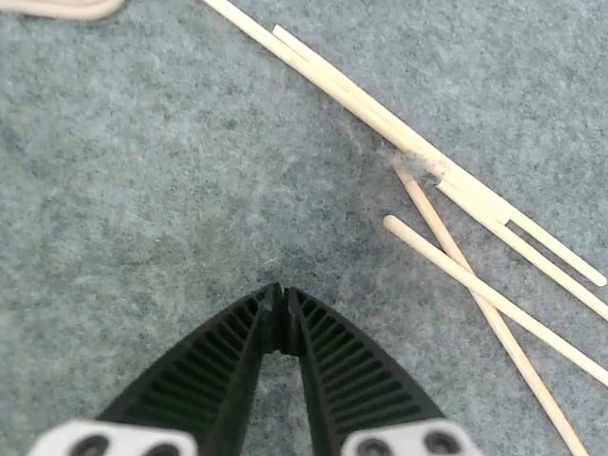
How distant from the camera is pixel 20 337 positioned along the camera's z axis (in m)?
0.131

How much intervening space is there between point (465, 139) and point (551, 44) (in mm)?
94

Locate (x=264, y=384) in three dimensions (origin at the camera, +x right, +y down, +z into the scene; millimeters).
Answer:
(-17, 55, 151)

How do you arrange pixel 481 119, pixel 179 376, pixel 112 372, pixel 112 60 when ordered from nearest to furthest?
1. pixel 179 376
2. pixel 112 372
3. pixel 112 60
4. pixel 481 119

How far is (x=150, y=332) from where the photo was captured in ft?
0.469

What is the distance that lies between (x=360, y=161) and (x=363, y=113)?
21mm

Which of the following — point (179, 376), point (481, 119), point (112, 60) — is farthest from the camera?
point (481, 119)

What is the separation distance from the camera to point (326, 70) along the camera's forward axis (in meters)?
0.184

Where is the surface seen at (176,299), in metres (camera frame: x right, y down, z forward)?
(-0.047, 0.025, 0.148)

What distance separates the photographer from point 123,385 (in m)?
0.137

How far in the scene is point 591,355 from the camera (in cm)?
20.5

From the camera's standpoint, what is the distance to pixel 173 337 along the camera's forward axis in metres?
0.145

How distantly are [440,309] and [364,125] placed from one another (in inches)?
3.37

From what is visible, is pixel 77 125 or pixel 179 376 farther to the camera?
pixel 77 125

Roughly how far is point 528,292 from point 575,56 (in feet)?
0.482

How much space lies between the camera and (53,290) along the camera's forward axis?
13.7 centimetres

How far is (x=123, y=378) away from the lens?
5.42 inches

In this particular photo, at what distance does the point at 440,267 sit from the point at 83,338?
0.137 m

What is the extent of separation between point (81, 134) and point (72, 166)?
0.012 meters

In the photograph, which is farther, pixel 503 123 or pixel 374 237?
pixel 503 123

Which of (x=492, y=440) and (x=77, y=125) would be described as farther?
(x=492, y=440)

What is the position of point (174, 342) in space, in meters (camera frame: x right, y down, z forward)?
(-0.047, 0.039, 0.145)

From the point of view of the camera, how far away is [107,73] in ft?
0.518
